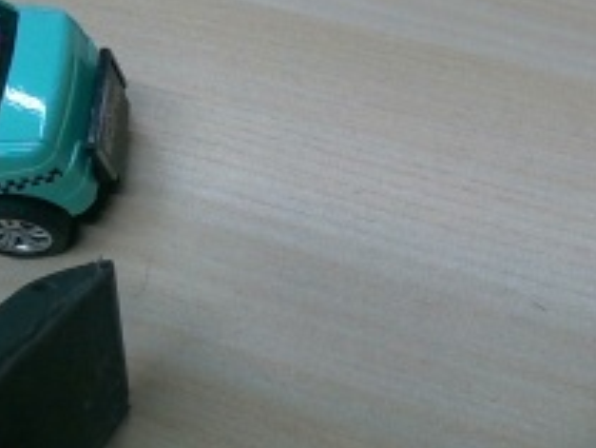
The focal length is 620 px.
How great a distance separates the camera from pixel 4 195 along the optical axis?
0.331 feet

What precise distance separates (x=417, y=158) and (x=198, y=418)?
61 mm

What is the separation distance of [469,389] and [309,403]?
0.025 meters

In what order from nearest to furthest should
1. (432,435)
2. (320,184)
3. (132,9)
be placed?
(432,435), (320,184), (132,9)

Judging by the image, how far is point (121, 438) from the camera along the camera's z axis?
97mm

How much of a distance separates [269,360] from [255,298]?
1.1 centimetres

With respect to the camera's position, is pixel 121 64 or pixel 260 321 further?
pixel 121 64

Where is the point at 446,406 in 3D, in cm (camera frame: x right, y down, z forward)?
(2.3, 2.9, 9.5)

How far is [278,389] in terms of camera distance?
0.098 metres

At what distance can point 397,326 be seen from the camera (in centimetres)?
10.2

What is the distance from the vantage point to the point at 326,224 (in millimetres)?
113

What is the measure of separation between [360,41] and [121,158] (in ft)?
0.186

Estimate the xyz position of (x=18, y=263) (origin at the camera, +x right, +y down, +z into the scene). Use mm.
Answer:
(-49, 7, 114)

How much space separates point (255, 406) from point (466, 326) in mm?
37

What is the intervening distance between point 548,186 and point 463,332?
1.34 inches

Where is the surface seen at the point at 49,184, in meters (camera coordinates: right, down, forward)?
(-0.038, -0.006, 0.100)

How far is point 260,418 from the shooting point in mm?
96

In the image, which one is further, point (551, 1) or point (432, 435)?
point (551, 1)

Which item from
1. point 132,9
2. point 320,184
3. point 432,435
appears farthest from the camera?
point 132,9

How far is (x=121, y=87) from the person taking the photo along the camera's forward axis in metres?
0.117

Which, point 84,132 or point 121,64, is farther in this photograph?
point 121,64

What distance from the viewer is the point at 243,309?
0.347 ft

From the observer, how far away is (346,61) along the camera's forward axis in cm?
13.2
